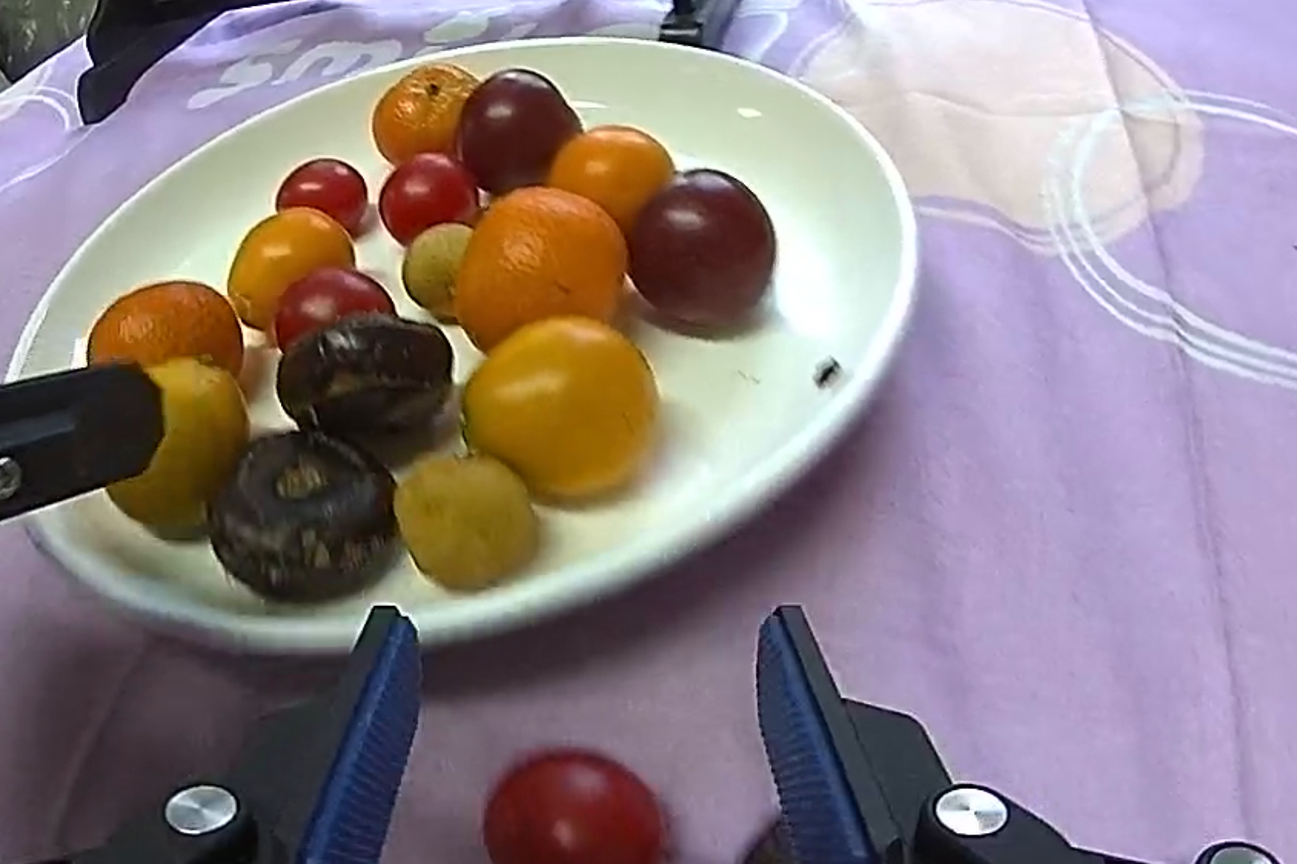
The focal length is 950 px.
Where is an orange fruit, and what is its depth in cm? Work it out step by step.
Location: (547, 251)
Endpoints: (455, 281), (626, 240)
Span in pixels = √((626 − 455)² + (281 − 240)²) = 176 px
True span ≈ 4.1 cm
Distance = focal length × true span / span in pixels = 950 × 4.1 / 176 = 22.1 cm
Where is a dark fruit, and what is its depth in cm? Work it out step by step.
Location: (512, 125)
Endpoints: (471, 173), (555, 89)
Span in pixels = √((555 − 471)² + (173 − 89)²) = 119 px
True span ≈ 3.7 cm
Distance = focal length × true span / span in pixels = 950 × 3.7 / 119 = 29.5 cm
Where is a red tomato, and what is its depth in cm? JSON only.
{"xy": [572, 826], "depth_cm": 14.0}
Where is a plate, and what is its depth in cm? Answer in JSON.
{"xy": [769, 395], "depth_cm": 22.1}
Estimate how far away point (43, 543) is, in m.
0.186
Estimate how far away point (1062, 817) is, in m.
0.144
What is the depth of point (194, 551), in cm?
20.9
